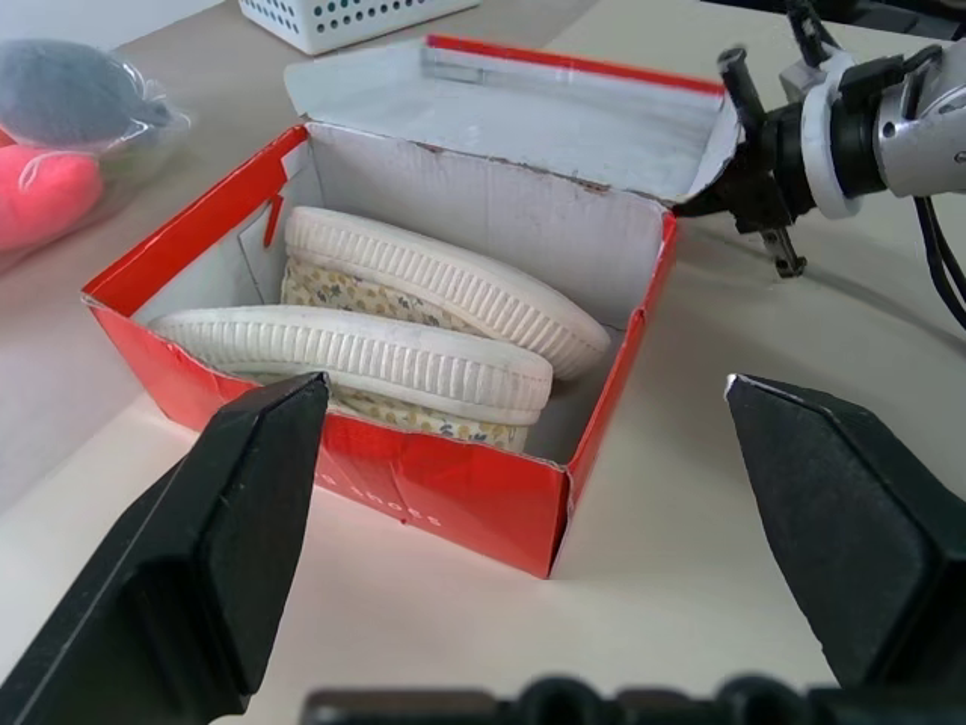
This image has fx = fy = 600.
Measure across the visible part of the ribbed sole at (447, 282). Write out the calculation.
True size ≈ 14.9 cm
Opposite edges: (293, 213), (603, 352)
Apparent size = √((603 - 293)² + (352 - 213)²) = 340 px
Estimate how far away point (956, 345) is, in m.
0.30
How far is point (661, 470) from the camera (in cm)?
25.0
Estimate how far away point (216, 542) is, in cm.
6.2
